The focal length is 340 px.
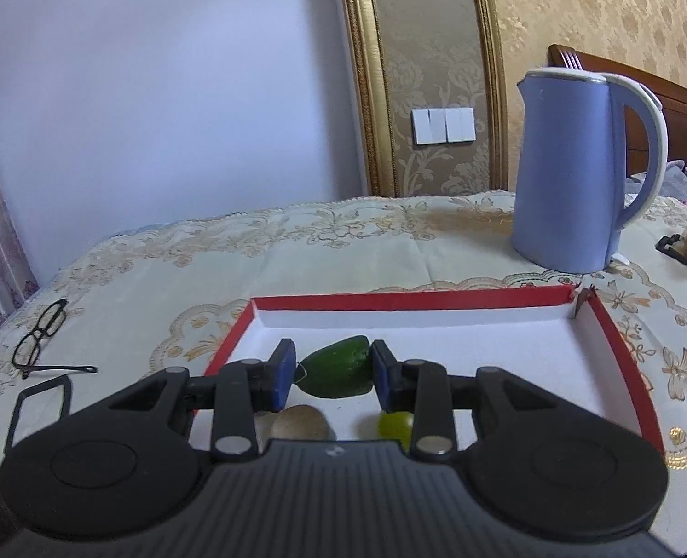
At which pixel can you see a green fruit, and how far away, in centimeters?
(337, 373), 14.1 centimeters

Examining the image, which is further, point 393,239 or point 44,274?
point 44,274

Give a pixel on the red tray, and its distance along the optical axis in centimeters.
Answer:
(409, 300), 29.7 centimeters

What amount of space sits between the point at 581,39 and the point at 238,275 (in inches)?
49.78

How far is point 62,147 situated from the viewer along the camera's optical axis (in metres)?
0.720

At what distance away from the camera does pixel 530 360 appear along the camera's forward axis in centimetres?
24.7

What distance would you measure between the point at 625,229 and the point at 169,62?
42.25 inches

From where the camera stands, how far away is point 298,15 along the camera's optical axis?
26.98 inches

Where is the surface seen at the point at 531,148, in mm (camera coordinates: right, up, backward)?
(219, 148, -336)

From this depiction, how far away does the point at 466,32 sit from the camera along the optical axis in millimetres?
677

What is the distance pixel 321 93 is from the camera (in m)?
0.798

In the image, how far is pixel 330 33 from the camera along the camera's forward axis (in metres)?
0.721

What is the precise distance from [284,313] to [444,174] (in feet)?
2.293

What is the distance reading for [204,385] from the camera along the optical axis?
0.297 ft

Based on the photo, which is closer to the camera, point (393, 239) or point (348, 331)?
point (348, 331)

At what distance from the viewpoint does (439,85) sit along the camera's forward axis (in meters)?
0.742

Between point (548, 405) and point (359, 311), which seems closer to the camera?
point (548, 405)

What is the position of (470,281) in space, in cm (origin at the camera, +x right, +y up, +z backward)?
(14.0, -0.4, -36.1)

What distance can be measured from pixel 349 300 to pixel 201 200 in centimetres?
74.4
